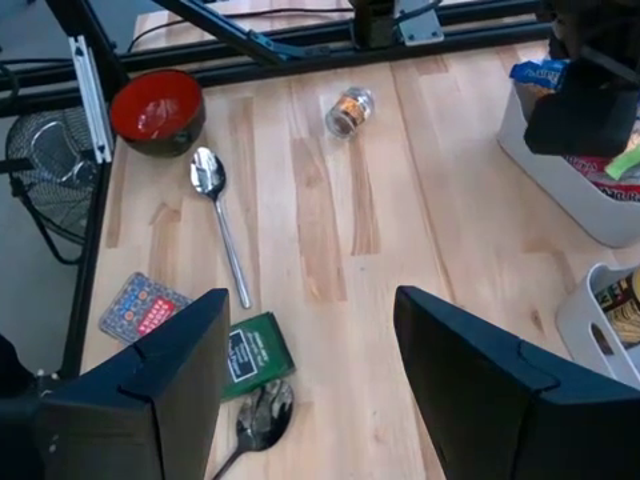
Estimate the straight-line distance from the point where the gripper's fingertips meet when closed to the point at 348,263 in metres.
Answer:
0.35

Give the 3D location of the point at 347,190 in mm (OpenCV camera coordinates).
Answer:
(30, -57, 501)

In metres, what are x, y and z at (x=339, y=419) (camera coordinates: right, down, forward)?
(0.016, 0.159, 0.389)

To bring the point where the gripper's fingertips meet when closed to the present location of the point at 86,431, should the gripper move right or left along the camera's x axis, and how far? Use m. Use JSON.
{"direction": "left", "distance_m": 0.023}

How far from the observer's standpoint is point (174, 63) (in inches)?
23.76

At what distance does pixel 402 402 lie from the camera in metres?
0.40

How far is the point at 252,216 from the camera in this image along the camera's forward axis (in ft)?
1.61

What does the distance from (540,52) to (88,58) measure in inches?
22.68

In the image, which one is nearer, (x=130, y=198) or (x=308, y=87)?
(x=130, y=198)

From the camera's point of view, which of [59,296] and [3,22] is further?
[3,22]

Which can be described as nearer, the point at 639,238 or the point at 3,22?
the point at 639,238

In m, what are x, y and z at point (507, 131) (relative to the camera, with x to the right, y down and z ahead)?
(0.203, -0.119, 0.492)

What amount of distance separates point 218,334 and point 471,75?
22.81 inches

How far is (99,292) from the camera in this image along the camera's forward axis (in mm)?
454

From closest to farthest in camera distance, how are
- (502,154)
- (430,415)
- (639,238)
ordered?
(430,415), (639,238), (502,154)

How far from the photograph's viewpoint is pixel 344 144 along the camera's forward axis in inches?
20.95

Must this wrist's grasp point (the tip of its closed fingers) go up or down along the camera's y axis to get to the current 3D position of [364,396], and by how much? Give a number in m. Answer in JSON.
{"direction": "down", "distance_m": 0.123}

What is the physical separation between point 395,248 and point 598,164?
19.8 centimetres

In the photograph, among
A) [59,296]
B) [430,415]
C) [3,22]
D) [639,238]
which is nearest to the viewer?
[430,415]

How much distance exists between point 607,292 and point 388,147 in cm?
26.7

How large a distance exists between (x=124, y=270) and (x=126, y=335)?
10.4 centimetres

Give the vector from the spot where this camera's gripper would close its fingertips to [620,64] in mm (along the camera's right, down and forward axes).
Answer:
(194, -132, 189)

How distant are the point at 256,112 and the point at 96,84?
204mm

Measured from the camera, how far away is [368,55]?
583 millimetres

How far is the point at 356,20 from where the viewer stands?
0.56 metres

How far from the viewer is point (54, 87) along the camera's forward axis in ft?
1.98

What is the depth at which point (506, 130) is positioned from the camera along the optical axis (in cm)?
49.3
